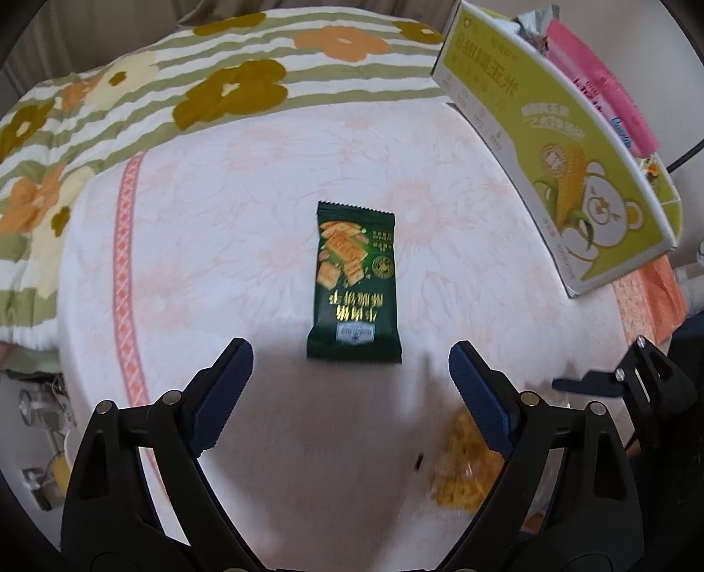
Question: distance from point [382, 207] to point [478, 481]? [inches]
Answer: 7.7 inches.

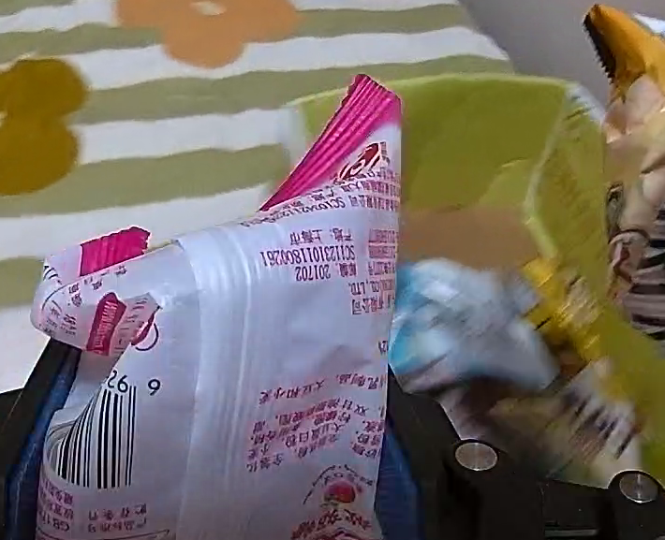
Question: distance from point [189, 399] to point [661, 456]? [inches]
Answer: 16.7 inches.

